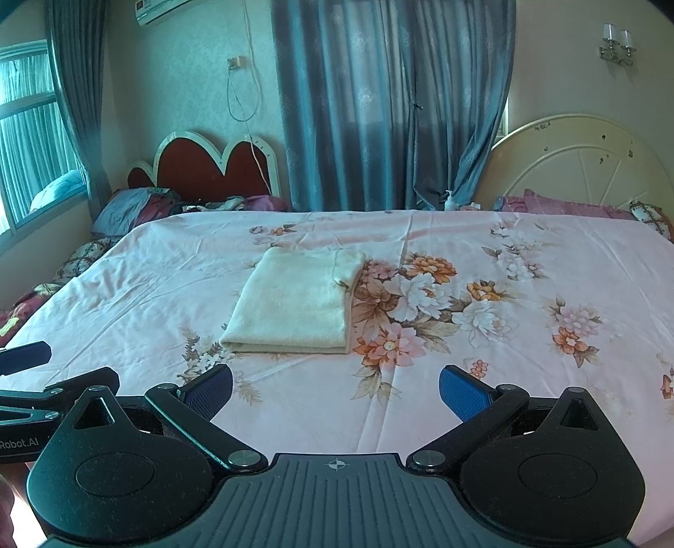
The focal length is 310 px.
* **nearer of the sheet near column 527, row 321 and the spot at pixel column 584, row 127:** the sheet near column 527, row 321
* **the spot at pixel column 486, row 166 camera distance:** 163.5 cm
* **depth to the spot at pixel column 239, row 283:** 61.1 cm
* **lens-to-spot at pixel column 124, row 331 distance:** 49.4 cm
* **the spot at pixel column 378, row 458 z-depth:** 5.9 cm
